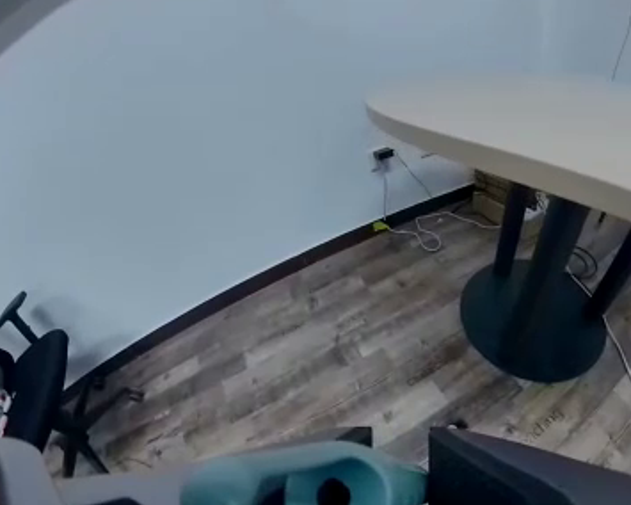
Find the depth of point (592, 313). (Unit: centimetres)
61.2
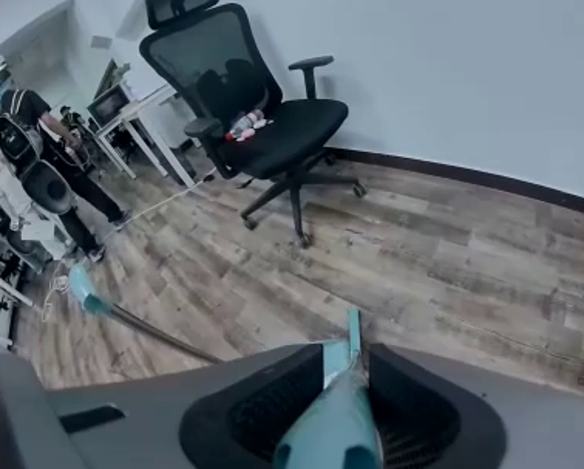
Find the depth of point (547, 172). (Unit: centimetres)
59.4
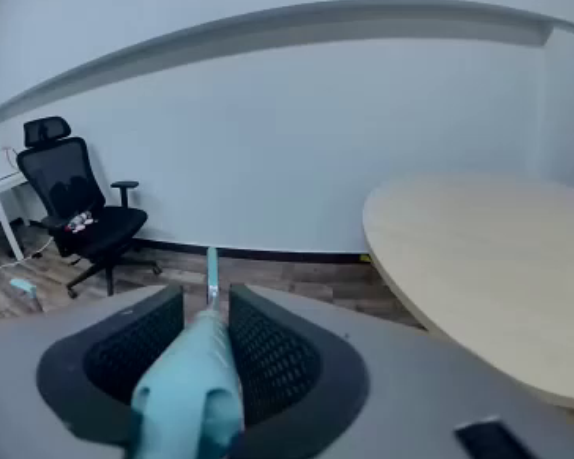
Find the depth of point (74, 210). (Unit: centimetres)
117.6
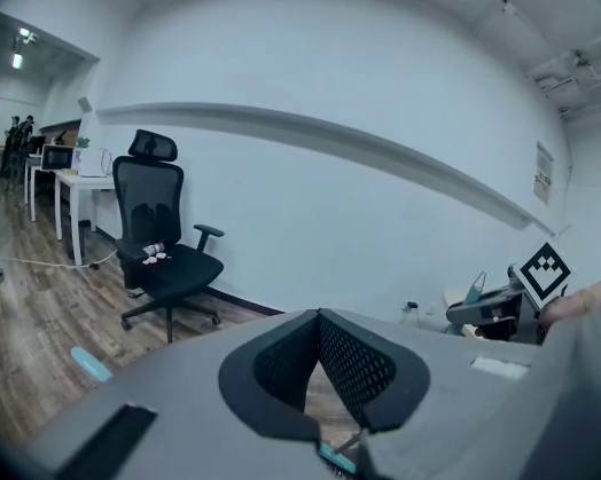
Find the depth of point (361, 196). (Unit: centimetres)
109.2
